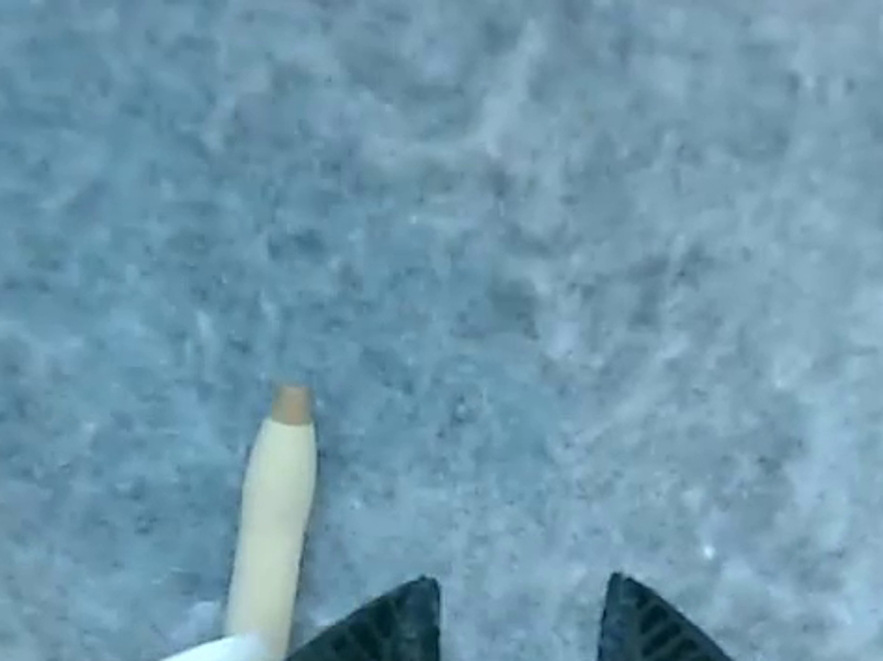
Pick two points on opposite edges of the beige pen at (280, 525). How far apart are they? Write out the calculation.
Real span ≈ 1.0 cm
Opposite edges: (241, 519), (304, 529)
Apparent span = sqrt((304 - 241)^2 + (529 - 519)^2) = 64 px
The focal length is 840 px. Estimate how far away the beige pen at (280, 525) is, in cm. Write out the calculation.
Distance = focal length * real span / apparent span = 840 * 1.0 / 64 = 13.1 cm
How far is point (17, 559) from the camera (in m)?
0.150
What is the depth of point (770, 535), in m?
0.136
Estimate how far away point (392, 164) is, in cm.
12.4
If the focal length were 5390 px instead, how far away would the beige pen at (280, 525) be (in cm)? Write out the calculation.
Distance = focal length * real span / apparent span = 5390 * 1.0 / 64 = 84.2 cm
